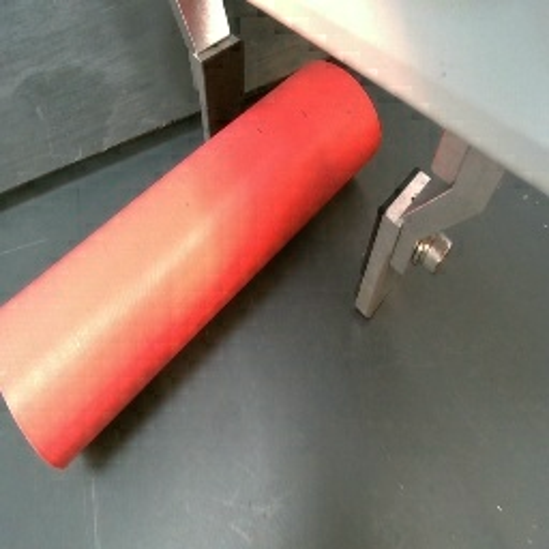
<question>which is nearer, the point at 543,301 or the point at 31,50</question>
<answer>The point at 543,301</answer>
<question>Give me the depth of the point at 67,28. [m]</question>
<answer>0.172 m</answer>
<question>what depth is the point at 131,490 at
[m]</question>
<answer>0.110 m</answer>
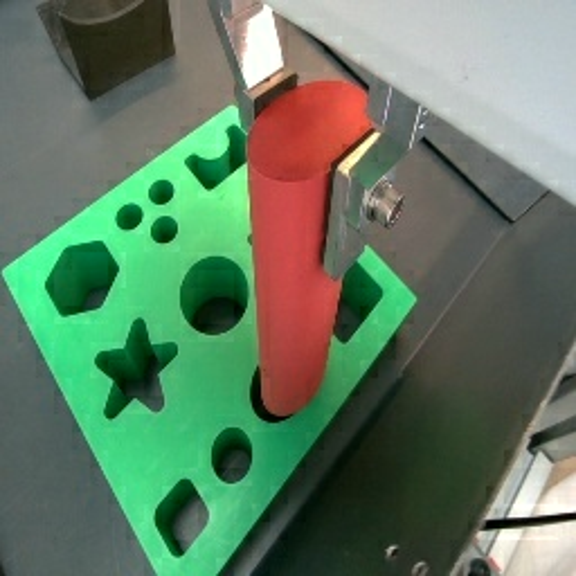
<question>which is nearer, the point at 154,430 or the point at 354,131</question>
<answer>The point at 354,131</answer>
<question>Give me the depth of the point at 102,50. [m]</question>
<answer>0.394 m</answer>
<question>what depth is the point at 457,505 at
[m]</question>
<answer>0.147 m</answer>
